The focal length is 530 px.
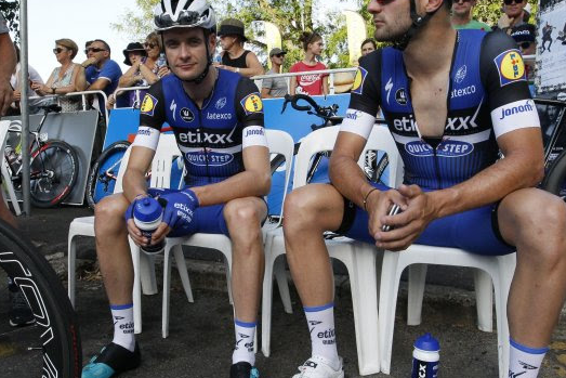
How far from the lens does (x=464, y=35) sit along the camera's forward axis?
2309 millimetres

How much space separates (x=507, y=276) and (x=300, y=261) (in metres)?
0.84

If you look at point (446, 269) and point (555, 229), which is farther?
point (446, 269)

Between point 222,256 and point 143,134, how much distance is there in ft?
4.72

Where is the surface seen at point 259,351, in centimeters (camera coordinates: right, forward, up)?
(-12, 267, -82)

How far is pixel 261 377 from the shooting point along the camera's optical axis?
237 cm

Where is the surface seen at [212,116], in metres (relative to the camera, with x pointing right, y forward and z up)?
(-0.38, 2.87, 0.39)

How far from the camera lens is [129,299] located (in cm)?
248

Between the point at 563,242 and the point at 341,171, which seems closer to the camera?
the point at 563,242

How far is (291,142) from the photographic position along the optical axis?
10.8ft

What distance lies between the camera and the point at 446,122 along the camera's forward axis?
7.52 ft

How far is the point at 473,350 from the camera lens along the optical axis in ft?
8.58

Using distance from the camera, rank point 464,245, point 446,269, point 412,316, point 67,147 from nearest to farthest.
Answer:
point 464,245
point 412,316
point 446,269
point 67,147

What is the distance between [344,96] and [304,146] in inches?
92.0

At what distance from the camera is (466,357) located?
2.54 metres

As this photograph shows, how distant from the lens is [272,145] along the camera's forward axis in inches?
131

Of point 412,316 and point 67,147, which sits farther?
point 67,147

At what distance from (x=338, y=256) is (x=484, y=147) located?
0.80 metres

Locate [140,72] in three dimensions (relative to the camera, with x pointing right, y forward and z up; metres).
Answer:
(-1.99, 7.36, 1.62)

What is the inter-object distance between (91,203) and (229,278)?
406cm

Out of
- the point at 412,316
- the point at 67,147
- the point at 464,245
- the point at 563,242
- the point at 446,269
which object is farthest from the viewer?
the point at 67,147

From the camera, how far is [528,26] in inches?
209

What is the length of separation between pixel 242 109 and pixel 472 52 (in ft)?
3.80
